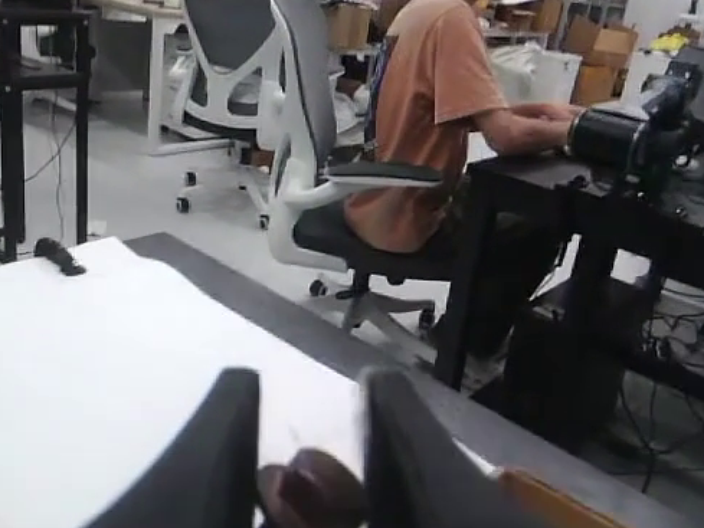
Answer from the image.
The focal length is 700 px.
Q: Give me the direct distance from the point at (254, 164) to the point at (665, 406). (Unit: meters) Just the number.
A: 2.12
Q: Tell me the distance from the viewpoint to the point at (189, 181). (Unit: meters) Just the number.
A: 3.28
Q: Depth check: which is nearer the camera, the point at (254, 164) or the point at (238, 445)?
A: point at (238, 445)
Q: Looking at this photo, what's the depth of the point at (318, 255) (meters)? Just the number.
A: 1.80
